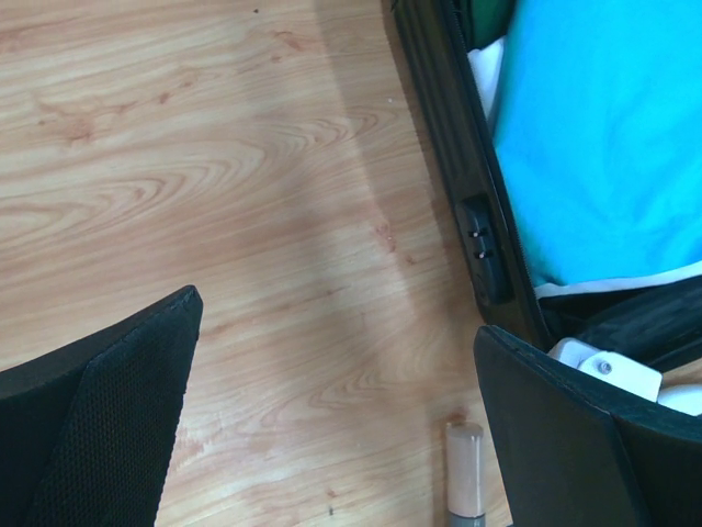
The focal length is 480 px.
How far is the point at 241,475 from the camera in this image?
1.242 ft

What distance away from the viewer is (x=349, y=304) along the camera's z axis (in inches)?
15.82

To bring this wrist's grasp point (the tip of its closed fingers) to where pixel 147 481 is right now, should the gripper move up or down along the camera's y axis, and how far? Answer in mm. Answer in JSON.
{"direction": "down", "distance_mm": 32}

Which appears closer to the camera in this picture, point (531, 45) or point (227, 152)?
point (531, 45)

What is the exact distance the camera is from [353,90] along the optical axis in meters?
0.407

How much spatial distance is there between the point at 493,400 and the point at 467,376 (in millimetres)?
306

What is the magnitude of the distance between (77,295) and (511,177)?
13.37 inches

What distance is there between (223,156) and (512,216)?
0.227m

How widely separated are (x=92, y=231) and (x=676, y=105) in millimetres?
447

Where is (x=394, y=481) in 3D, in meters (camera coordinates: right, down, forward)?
(0.037, 0.188, 0.406)

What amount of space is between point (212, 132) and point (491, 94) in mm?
221

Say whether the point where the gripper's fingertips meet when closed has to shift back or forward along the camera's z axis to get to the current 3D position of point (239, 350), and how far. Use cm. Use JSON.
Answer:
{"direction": "forward", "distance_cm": 23.2}

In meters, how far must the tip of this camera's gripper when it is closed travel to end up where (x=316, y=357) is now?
0.254

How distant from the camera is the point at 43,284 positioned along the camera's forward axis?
0.350 metres

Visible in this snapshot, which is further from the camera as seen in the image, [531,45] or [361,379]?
[361,379]

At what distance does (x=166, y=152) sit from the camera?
37.1 cm

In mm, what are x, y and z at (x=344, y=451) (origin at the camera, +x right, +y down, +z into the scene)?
(-6, 159, 398)

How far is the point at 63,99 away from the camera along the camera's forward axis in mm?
355

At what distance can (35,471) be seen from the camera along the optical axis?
0.069 metres

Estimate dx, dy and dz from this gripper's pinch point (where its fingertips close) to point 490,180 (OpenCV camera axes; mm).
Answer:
(96, -74, 164)

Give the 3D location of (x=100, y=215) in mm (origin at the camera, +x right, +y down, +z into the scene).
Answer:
(-194, -37, 359)

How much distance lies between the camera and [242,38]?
38.7 cm

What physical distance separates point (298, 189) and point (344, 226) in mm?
50

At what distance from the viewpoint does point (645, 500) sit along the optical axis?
0.068 metres
